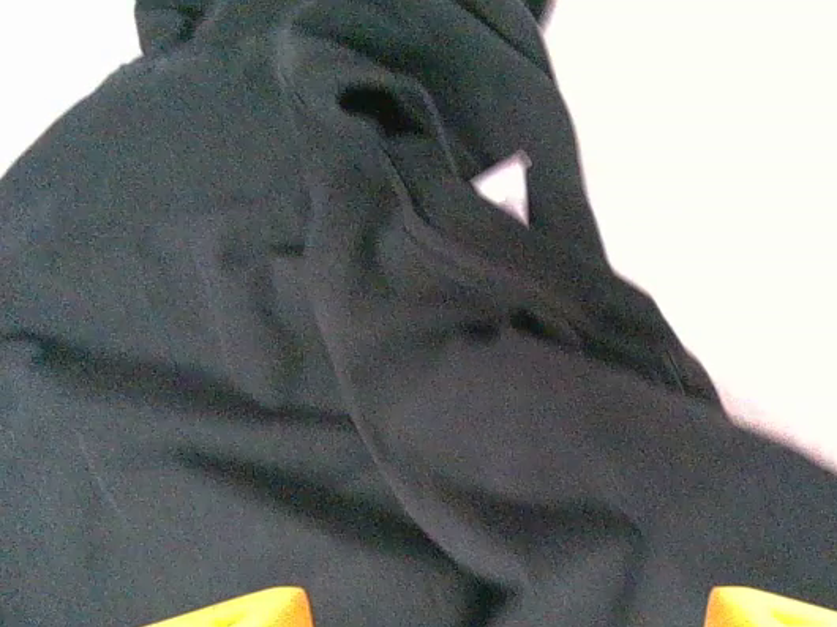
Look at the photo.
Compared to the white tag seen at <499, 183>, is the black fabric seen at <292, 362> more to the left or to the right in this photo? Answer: Left
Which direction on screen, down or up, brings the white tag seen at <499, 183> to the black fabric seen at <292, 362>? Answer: Down
